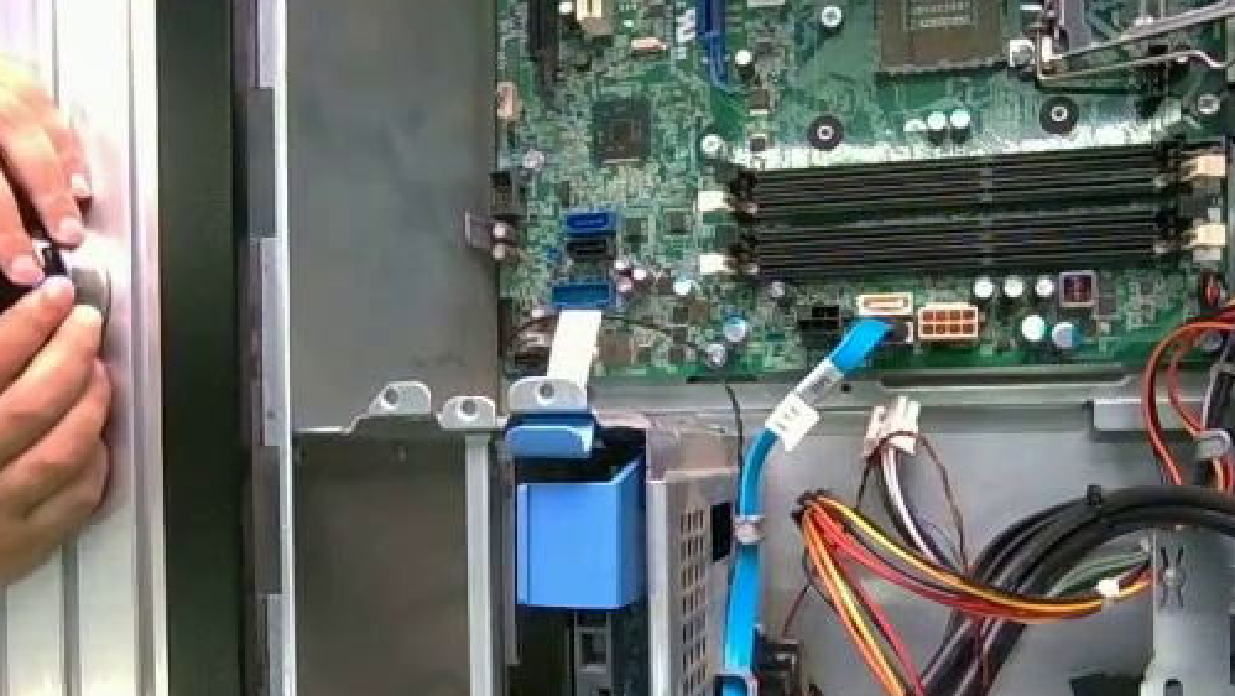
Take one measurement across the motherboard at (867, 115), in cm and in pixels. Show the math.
Real size ~ 24.6 cm
Edges: (498, 115), (1226, 115)
Apparent size = 1226 - 498 = 728 px
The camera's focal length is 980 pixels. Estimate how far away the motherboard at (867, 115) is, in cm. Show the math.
Distance from the camera = focal length * real size / apparent size = 980 * 24.6 / 728 = 33.1 cm
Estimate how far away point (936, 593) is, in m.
0.27
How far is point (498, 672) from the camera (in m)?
0.22
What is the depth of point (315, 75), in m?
0.27
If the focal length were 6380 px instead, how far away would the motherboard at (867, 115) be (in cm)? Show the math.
Distance from the camera = focal length * real size / apparent size = 6380 * 24.6 / 728 = 215.6 cm
